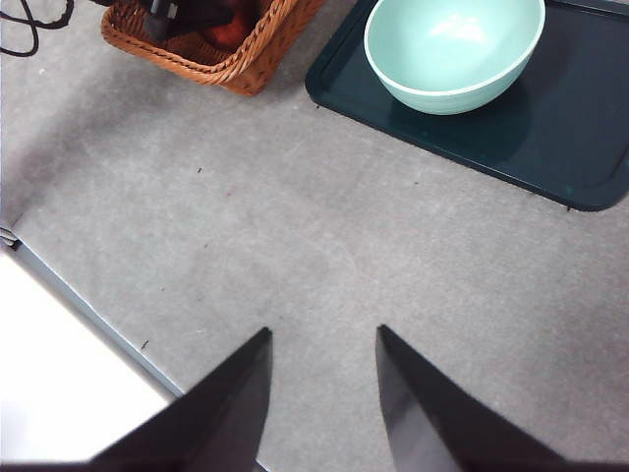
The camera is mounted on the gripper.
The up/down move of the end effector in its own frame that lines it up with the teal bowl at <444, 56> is 3.0 inches up.
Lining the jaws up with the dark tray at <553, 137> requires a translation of 6.4 inches to the right and 0.9 inches up.
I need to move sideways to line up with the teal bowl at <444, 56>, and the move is 3.9 inches to the right.
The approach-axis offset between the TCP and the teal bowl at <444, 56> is 11.3 inches.
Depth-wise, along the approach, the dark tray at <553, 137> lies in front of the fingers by 8.4 inches.
